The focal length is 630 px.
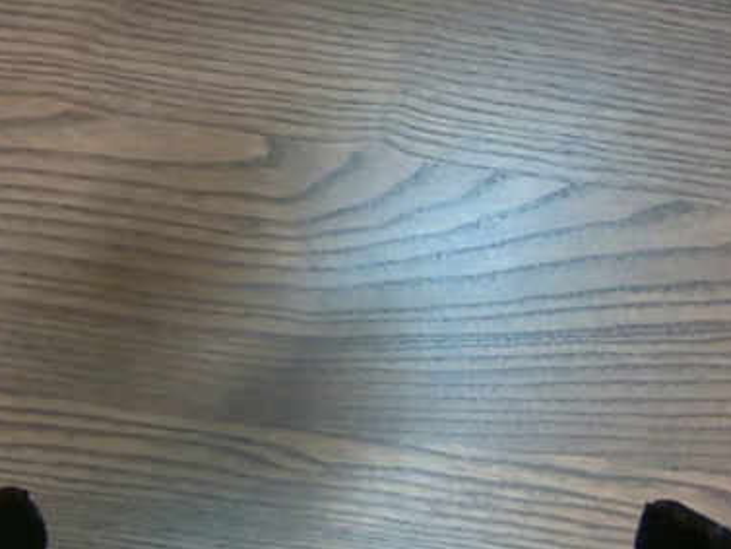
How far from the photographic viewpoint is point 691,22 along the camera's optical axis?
0.28 m

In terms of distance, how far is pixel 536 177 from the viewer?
27.6cm

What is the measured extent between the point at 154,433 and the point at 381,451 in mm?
98

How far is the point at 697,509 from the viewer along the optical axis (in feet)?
0.93

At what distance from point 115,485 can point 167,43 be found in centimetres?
18.9

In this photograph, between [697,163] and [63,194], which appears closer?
[63,194]

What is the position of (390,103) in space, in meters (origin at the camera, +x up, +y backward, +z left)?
(0.072, -0.271, -0.010)

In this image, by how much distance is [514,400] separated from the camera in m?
0.28

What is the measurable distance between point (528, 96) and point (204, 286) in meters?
0.16

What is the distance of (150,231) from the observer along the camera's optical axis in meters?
0.26

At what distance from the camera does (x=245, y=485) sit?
0.27 meters

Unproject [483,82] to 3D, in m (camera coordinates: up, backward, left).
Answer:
(0.082, -0.274, -0.050)

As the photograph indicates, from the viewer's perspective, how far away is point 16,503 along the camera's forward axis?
0.09 meters

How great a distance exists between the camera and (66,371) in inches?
10.27

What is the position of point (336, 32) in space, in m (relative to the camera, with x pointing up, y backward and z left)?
(0.102, -0.268, 0.013)

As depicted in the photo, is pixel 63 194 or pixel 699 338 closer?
pixel 63 194

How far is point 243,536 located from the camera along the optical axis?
268 mm

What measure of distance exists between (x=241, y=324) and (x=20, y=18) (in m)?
0.16

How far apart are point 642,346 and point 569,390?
1.50 inches
